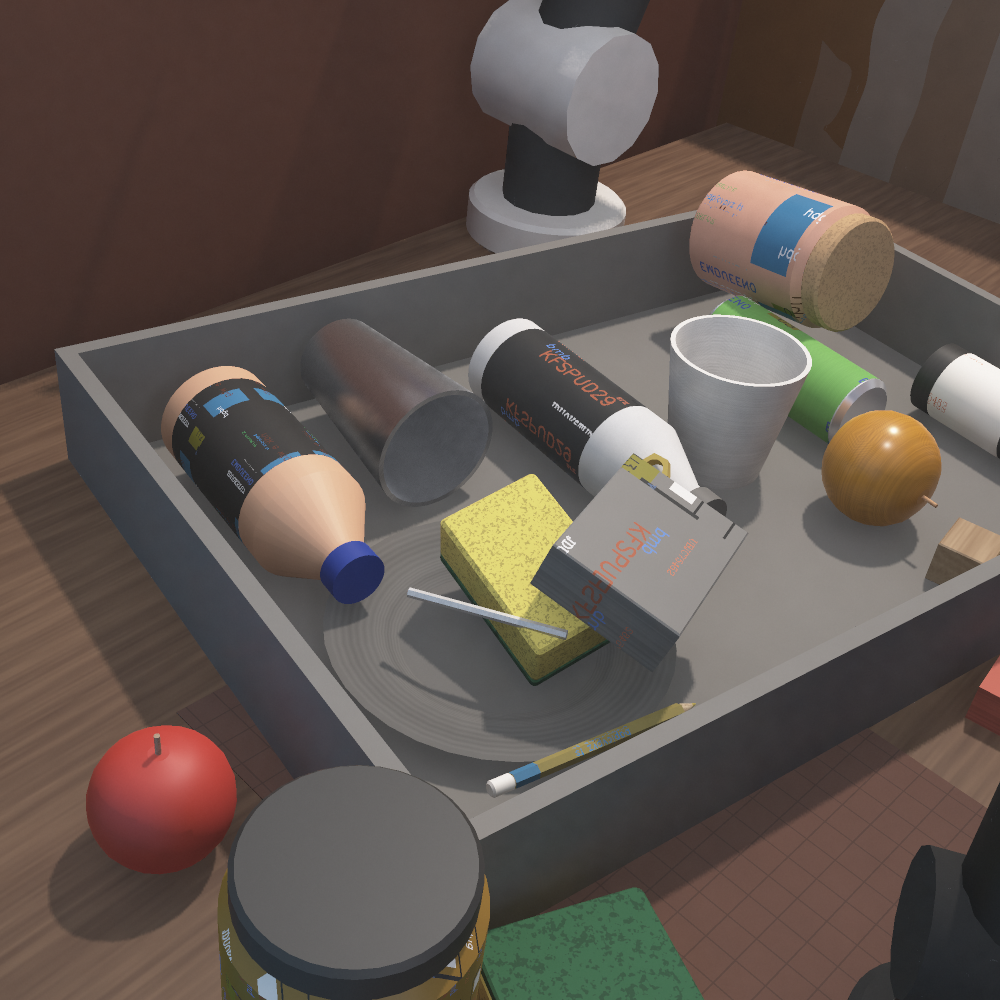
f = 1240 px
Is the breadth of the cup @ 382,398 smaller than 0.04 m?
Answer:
No
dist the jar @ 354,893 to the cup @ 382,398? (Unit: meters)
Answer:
0.368
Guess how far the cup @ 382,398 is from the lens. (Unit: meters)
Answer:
0.699
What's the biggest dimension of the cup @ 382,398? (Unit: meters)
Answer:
0.127
